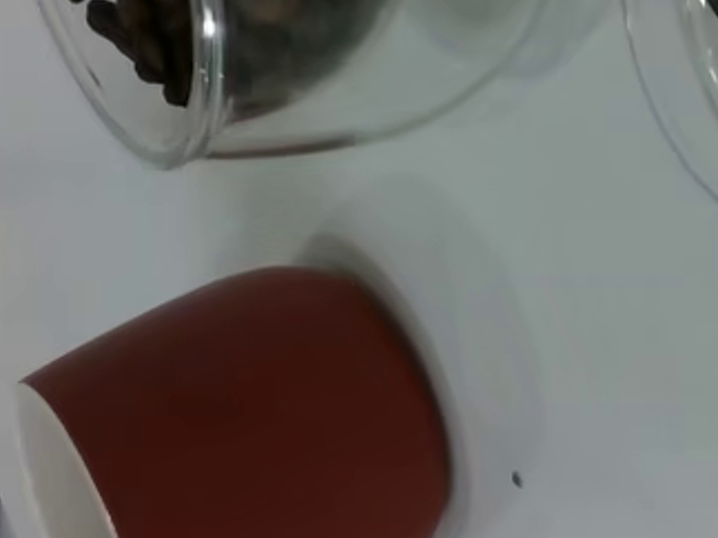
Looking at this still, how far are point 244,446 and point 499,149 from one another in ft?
0.306

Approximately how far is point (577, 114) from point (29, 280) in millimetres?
456

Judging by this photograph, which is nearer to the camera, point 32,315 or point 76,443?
point 76,443

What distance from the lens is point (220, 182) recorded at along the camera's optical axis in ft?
1.404

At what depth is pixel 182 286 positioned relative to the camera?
1.604 ft

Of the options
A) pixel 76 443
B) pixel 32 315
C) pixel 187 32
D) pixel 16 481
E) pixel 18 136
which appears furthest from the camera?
pixel 16 481

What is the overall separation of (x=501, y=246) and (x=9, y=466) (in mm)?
634

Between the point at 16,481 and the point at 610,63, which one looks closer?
the point at 610,63

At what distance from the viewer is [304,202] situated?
1.248 feet

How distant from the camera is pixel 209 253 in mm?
455

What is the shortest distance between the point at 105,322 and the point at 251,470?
28.1 centimetres

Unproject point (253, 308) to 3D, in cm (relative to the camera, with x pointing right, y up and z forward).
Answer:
(-2.7, -1.0, 34.6)

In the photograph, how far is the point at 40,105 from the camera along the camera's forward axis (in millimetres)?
560

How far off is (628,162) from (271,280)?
5.25 inches

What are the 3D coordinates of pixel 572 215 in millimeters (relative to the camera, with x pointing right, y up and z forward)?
(44, 11, 274)

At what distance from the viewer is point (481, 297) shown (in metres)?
0.315

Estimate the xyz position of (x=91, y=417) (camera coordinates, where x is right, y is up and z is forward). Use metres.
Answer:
(-0.060, -0.034, 0.315)

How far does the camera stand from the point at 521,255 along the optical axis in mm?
295

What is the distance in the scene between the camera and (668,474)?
0.901 feet

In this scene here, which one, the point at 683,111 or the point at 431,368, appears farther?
the point at 431,368

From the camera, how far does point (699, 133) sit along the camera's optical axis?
234 mm

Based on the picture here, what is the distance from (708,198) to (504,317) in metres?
0.081

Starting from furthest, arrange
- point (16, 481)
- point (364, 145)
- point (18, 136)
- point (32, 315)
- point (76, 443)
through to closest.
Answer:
1. point (16, 481)
2. point (32, 315)
3. point (18, 136)
4. point (364, 145)
5. point (76, 443)
